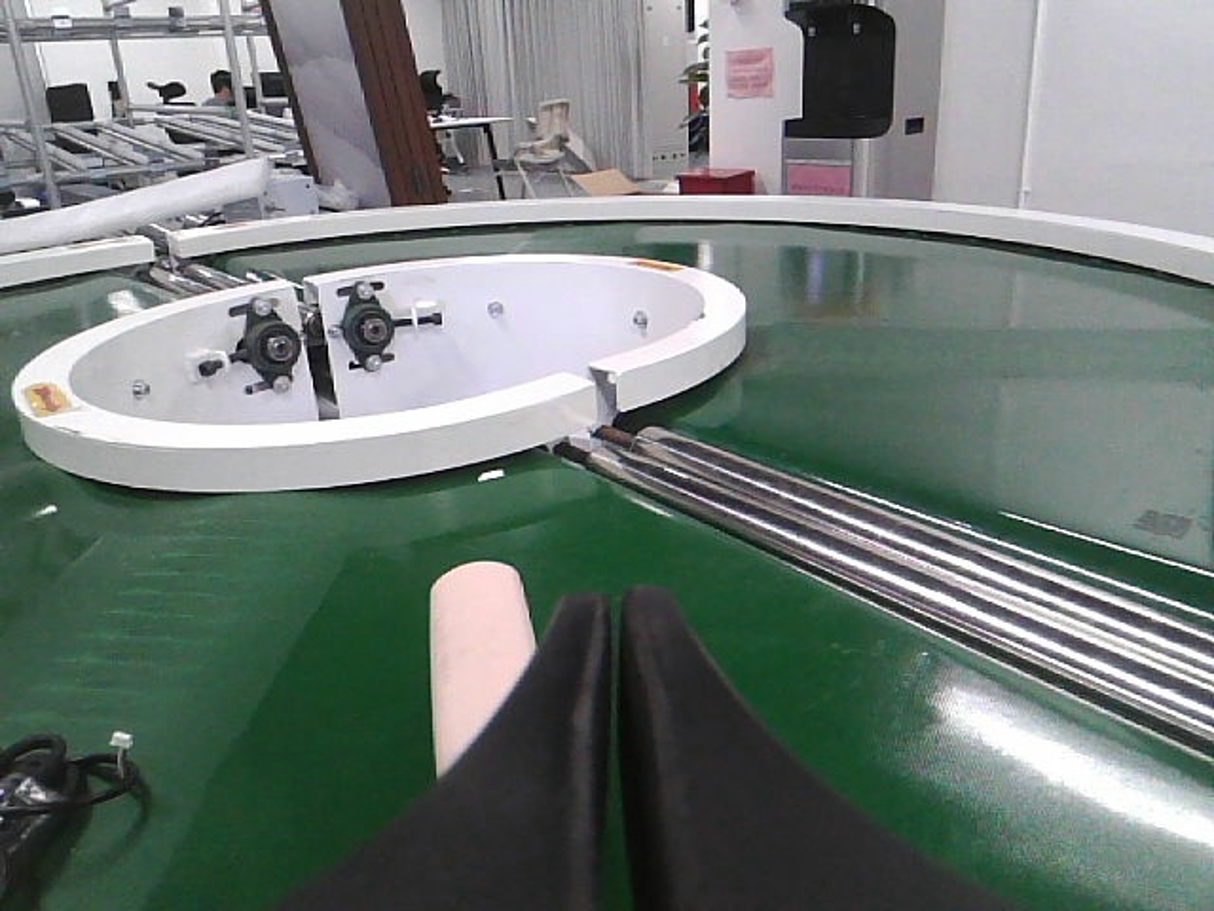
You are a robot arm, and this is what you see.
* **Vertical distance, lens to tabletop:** 10 inches
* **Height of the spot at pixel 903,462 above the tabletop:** 0 inches
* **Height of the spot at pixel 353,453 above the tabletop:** 1 inch
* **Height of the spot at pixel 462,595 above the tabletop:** 2 inches
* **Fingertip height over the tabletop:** 7 inches
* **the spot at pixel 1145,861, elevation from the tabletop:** 0 inches
